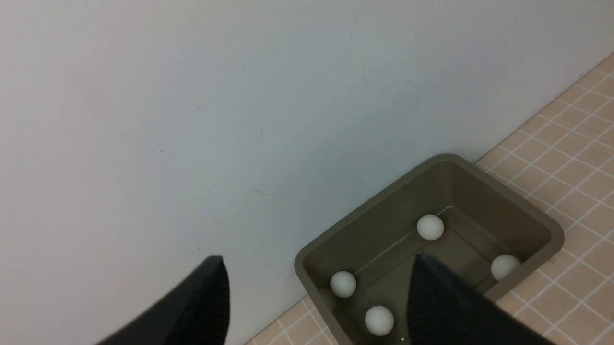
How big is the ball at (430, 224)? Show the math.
Physical span ≈ 3.9 cm
Opposite edges: (430, 214), (430, 240)
Apparent span = 240 - 214 = 26 px
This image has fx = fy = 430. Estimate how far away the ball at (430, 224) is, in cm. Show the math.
Distance from the camera = focal length × physical span / apparent span = 430 × 3.9 / 26 = 64.5 cm
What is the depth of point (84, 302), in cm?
51.0
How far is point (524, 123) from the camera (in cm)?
77.6
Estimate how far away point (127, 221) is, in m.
0.485
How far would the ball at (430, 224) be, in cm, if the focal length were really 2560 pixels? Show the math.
Distance from the camera = focal length × physical span / apparent span = 2560 × 3.9 / 26 = 384.0 cm
